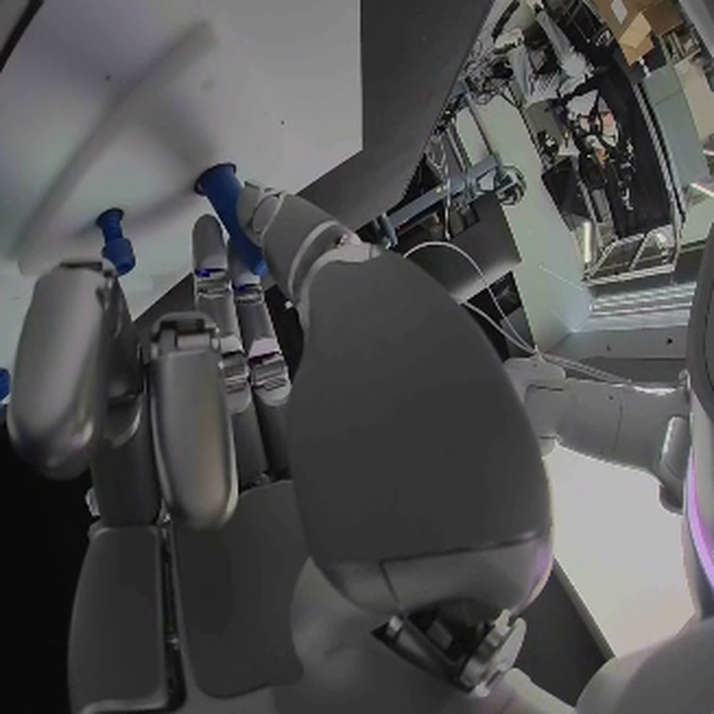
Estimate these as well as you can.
[request] Along the viewing direction, how far away is the spot at (337,90)? Answer in a sentence.
[reply] The distance between the lens and the spot at (337,90) is 12.1 centimetres.
[request] how far apart the spot at (337,90) and the blue peg @ (221,184)
Answer in a sentence.
[reply] In the real scene, the spot at (337,90) and the blue peg @ (221,184) are separated by 7.0 centimetres, point to point.
[request] depth of the spot at (520,134)
Answer in a sentence.
[reply] The spot at (520,134) lies at roughly 258.4 centimetres from the camera.
[request] How far back from the lens is the blue peg @ (221,184)? Answer in a sentence.
[reply] The estimated depth of the blue peg @ (221,184) from the camera is 10.9 centimetres.
[request] What distance is the spot at (147,252) from the camera at? Answer in a sentence.
[reply] From where the picture was taken, the spot at (147,252) is about 13.5 centimetres away.
[request] The spot at (461,208) — depth? Answer in a sentence.
[reply] The photo places the spot at (461,208) at a depth of 144.7 centimetres.
